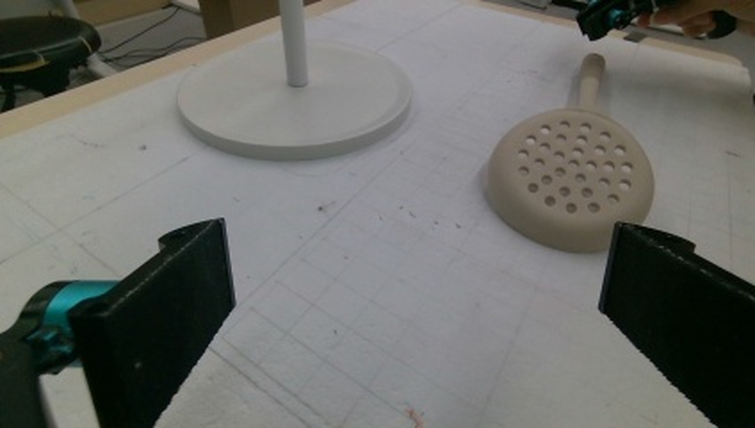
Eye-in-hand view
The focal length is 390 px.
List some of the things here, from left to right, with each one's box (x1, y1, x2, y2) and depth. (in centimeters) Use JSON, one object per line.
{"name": "black stool", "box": [0, 16, 101, 111], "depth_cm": 87.2}
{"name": "white round stand", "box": [178, 43, 411, 160], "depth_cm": 32.7}
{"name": "beige strainer with handle", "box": [486, 54, 654, 253], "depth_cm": 24.1}

